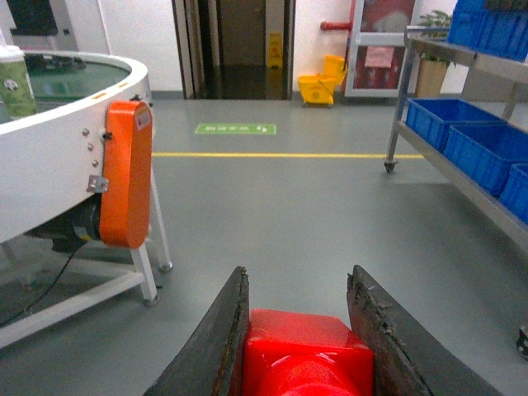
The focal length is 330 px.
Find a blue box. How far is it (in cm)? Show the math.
Pixel: (514, 197)
Edges: (513, 166), (513, 213)
Size in the image = 213 − 166 = 47 px
Physical size ≈ 18.0 cm
Depth = focal length × physical size ÷ size in the image = 330 × 18.0 ÷ 47 = 126.4 cm
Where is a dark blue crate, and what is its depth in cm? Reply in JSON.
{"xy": [484, 152], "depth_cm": 141.3}
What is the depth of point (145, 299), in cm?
135.9
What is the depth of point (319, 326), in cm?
8.5
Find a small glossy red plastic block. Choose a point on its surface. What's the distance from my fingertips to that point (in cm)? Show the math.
Where the fingertips would meet: at (298, 280), depth ≈ 10.1 cm
Small glossy red plastic block: at (294, 350), depth ≈ 7.6 cm
Ahead = object depth − fingertip depth = 7.6 − 10.1 = -2.5 cm
Right of the fingertips ≈ -0.3 cm
Down from the fingertips ≈ 1.0 cm
Distance = √(ahead² + right² + down²) = √((-2.5)² + (-0.3)² + 1.0²) = 2.7 cm
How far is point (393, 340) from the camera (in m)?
0.071
